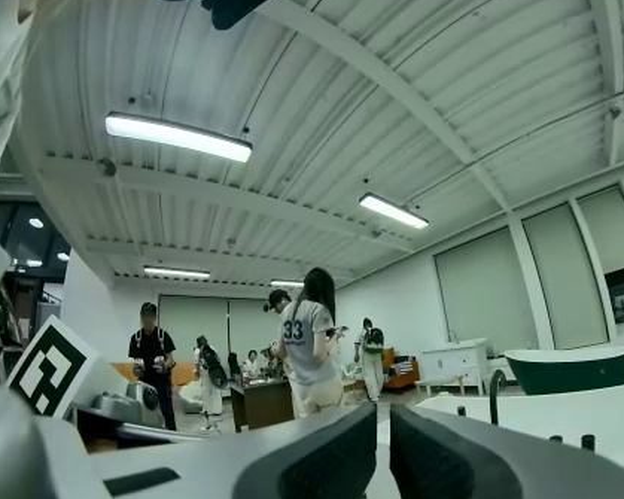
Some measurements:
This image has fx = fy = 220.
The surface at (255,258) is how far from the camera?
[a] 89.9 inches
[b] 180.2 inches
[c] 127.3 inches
[b] 180.2 inches
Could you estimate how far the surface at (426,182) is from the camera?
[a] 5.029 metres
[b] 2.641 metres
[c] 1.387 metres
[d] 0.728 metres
[b] 2.641 metres
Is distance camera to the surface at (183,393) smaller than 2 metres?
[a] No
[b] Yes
[a] No
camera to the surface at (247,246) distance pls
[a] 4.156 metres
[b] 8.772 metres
[a] 4.156 metres
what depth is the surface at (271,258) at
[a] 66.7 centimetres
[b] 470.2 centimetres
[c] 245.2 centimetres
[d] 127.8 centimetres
[b] 470.2 centimetres
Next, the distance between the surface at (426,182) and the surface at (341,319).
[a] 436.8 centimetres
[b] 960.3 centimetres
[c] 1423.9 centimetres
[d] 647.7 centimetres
[a] 436.8 centimetres
